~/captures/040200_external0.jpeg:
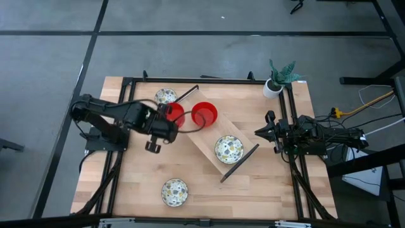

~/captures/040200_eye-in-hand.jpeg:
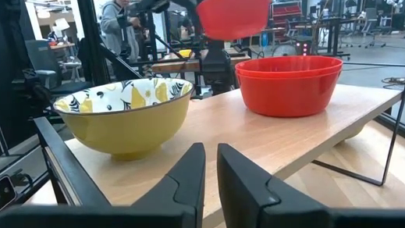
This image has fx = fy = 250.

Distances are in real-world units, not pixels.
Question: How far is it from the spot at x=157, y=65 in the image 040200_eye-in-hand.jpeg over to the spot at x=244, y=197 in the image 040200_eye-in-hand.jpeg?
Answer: 172cm

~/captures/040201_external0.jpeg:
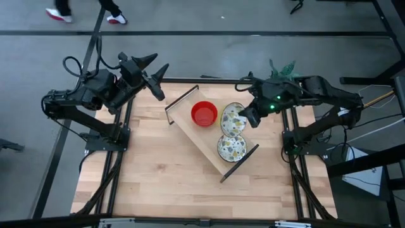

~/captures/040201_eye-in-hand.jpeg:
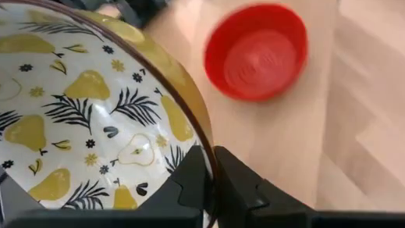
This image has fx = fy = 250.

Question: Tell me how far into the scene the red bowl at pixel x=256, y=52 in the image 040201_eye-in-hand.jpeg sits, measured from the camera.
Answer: 34cm

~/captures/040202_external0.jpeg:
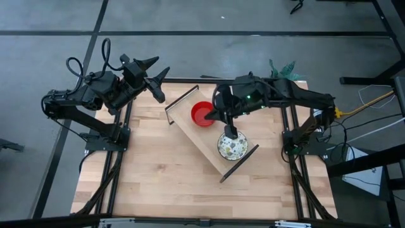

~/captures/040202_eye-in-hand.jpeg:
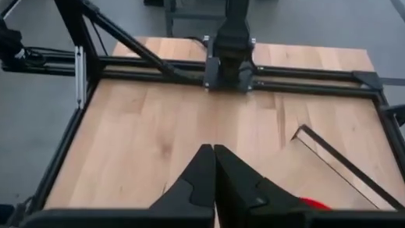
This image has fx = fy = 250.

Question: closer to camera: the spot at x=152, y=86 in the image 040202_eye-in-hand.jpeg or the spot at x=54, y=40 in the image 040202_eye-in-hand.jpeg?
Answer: the spot at x=152, y=86 in the image 040202_eye-in-hand.jpeg

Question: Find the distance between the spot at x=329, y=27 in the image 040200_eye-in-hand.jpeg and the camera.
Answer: 395cm

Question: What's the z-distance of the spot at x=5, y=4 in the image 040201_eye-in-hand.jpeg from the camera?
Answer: 10cm

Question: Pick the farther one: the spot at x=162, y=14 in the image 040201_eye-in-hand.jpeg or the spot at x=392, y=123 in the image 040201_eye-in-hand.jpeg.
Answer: the spot at x=162, y=14 in the image 040201_eye-in-hand.jpeg

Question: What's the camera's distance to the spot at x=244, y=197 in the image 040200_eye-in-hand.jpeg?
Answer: 7cm

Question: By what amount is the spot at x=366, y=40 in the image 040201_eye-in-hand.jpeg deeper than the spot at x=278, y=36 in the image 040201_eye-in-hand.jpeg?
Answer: 11cm

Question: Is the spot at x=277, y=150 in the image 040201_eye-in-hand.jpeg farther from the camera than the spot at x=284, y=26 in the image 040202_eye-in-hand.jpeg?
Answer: no

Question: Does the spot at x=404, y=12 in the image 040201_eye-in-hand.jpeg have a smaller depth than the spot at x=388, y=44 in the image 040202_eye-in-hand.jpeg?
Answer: yes

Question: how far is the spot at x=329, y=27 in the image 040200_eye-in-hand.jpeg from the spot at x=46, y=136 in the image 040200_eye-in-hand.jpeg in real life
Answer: 446cm

